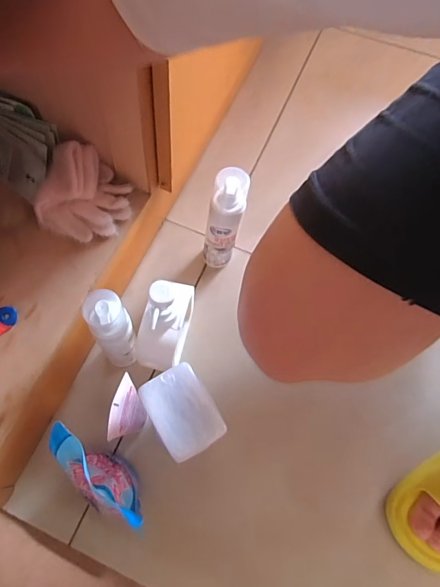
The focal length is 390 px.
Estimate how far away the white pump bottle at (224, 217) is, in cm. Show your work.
Opposite edges: (236, 166), (214, 268)
True size ≈ 14.7 cm
Apparent size = √((236 − 214)² + (268 − 166)²) = 104 px
Depth = focal length × true size / apparent size = 390 × 14.7 / 104 = 55.1 cm
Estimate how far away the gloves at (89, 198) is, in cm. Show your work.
Opposite edges: (45, 179), (131, 215)
True size ≈ 12.2 cm
Apparent size = √((131 − 45)² + (215 − 179)²) = 93 px
Depth = focal length × true size / apparent size = 390 × 12.2 / 93 = 51.2 cm
